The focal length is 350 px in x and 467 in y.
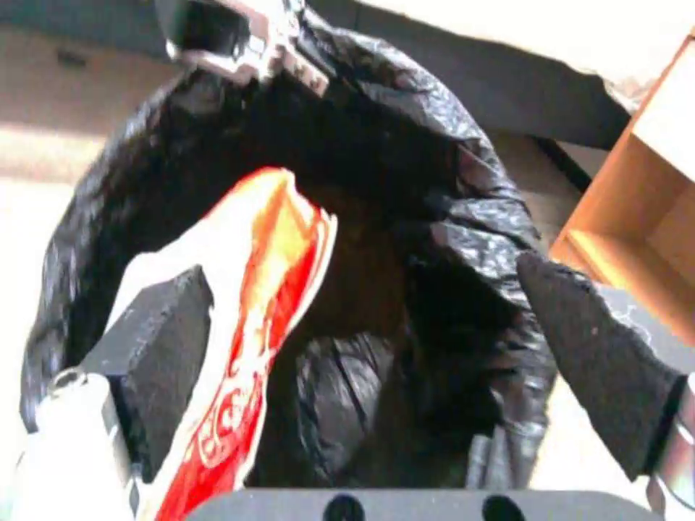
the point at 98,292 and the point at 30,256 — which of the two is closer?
the point at 98,292

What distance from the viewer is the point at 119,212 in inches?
8.81

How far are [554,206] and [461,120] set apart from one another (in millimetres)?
1105

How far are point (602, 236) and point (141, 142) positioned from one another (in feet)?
3.56

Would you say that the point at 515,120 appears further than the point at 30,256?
Yes

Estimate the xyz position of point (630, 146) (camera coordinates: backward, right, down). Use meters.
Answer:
(-0.802, 0.645, -0.195)

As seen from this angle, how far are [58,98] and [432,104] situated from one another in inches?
34.48

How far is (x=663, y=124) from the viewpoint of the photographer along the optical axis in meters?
0.72

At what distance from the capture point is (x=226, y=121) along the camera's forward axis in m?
0.23

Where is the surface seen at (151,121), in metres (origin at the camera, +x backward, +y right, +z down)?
(-0.220, -0.123, -0.065)

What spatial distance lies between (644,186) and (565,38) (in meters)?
0.45

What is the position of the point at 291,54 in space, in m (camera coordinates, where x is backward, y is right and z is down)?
(-0.206, -0.033, -0.090)

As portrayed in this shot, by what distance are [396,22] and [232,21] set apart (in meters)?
0.52

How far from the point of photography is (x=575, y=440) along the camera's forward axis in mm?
594

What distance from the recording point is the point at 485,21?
2.076ft

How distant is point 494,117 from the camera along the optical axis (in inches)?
31.56

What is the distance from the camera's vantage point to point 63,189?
0.60 metres

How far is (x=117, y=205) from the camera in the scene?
0.22 meters

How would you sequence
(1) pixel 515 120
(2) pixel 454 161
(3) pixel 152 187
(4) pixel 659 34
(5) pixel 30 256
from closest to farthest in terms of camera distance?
(2) pixel 454 161 < (3) pixel 152 187 < (5) pixel 30 256 < (4) pixel 659 34 < (1) pixel 515 120

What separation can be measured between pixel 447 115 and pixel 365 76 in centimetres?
5.2

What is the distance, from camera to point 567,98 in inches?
32.28

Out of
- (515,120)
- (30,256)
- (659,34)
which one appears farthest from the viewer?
(515,120)

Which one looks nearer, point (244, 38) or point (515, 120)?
point (244, 38)
